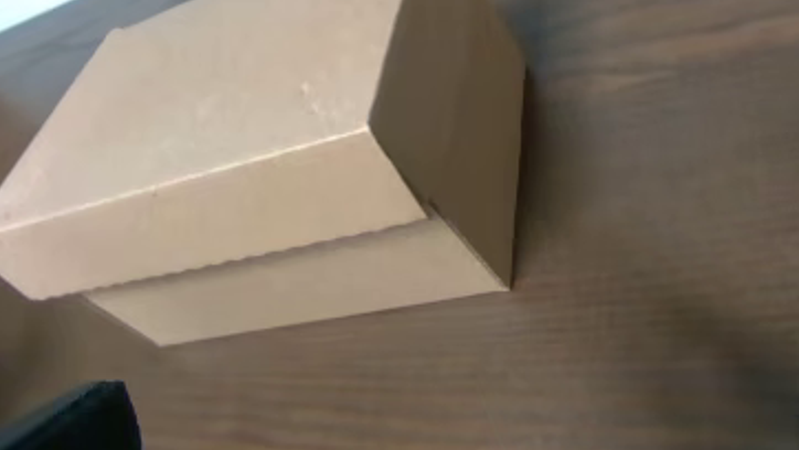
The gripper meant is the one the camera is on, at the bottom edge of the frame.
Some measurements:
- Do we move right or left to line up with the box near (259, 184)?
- Left.
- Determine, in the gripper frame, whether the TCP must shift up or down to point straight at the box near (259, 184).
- Down.
